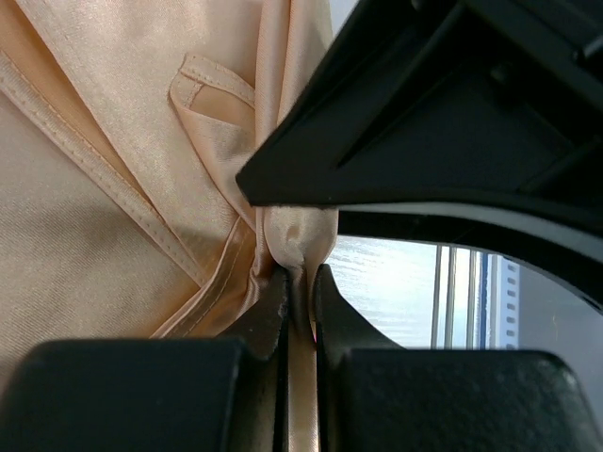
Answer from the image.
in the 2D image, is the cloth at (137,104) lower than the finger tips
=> no
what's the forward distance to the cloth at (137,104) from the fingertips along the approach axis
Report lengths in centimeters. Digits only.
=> 3.0
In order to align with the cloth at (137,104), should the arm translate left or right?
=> left
